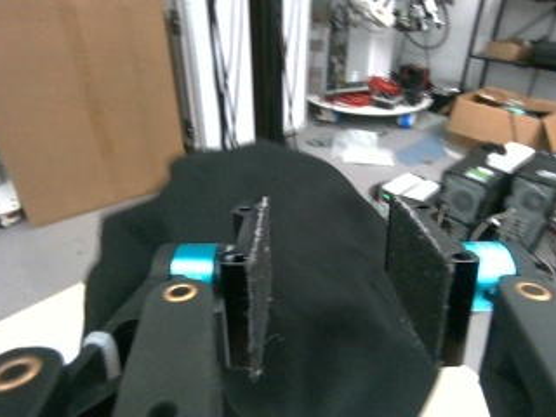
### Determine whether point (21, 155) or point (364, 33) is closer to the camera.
point (21, 155)

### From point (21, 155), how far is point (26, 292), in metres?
~0.56 metres

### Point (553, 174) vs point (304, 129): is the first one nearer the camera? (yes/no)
yes

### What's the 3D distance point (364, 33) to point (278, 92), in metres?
~1.73 metres

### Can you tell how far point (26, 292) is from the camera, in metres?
~1.37 metres

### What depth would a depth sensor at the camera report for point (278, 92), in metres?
~1.22 metres

